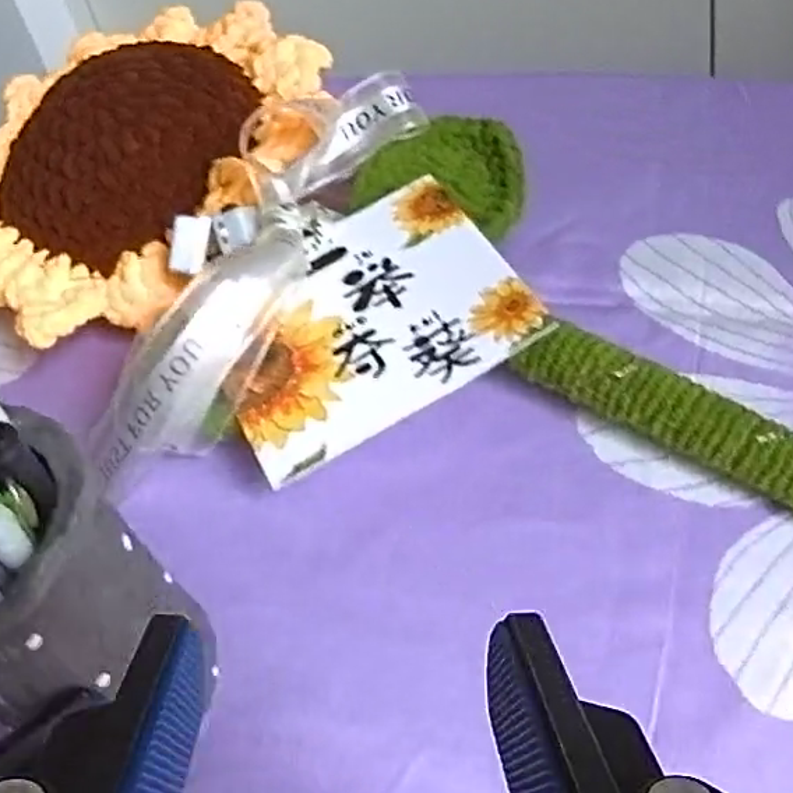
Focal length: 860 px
[request] Spin the picture half a turn in its own plane. Which side of the crocheted sunflower is the sunflower card near [406, 306] on then, left or right? Answer in JSON.
[reply] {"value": "left"}
[request] From the camera's view, can you rule out the crocheted sunflower being to the left of the sunflower card near [406, 306]? Answer in JSON.
[reply] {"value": "no"}
[request] In pixel coordinates where y counts downward from the top row, which of the sunflower card near [406, 306] or the crocheted sunflower has the smaller y value? Answer in JSON.
[reply] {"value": "the crocheted sunflower"}
[request] If the robot must leave behind whichever item appears nearer the bottom of the photo, which of the sunflower card near [406, 306] or the crocheted sunflower does it take? Answer in JSON.
[reply] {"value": "the crocheted sunflower"}
